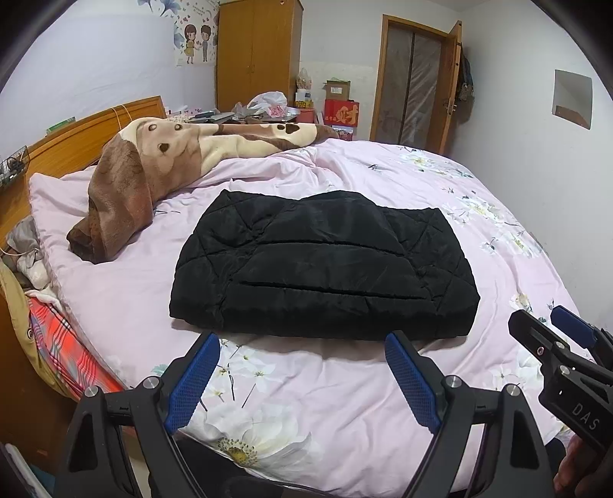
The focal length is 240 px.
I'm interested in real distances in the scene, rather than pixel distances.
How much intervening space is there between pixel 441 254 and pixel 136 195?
0.721 metres

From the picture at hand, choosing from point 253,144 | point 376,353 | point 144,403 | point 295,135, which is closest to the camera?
point 144,403

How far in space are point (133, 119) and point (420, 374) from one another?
1707mm

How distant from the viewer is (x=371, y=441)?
8.81 inches

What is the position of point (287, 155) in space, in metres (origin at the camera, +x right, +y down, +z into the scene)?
(-0.072, -0.466, 0.914)

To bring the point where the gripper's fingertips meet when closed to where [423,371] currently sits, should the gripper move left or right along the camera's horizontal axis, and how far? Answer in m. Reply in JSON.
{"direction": "right", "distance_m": 0.047}

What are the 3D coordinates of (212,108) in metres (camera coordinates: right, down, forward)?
(-0.988, -1.690, 1.982)

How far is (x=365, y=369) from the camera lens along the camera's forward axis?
1.012 feet

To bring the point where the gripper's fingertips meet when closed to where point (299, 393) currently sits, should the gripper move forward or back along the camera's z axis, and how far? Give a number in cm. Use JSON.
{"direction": "forward", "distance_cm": 13.9}

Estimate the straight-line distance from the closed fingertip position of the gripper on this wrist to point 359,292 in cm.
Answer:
18.6

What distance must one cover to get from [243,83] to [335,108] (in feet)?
3.551

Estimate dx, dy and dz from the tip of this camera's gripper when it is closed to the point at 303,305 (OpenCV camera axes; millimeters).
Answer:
(-2, 15, 167)

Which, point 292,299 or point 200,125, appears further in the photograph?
point 200,125

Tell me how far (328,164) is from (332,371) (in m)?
0.759

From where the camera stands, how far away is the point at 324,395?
271 millimetres

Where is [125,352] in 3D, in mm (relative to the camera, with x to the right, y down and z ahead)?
(-272, 131, 263)

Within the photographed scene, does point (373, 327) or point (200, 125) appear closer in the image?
point (373, 327)

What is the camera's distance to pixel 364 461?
20.2cm

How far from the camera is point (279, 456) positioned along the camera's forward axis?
203 millimetres

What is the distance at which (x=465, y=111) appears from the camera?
5.750 feet

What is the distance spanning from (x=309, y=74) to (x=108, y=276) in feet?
9.523

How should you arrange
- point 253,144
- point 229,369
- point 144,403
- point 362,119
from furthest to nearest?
point 362,119 > point 253,144 > point 229,369 > point 144,403

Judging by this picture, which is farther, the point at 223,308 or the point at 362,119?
the point at 362,119

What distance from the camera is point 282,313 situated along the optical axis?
0.300 meters

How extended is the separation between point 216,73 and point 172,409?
283.5 centimetres

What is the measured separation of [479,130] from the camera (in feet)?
5.110

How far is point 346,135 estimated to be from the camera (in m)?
2.461
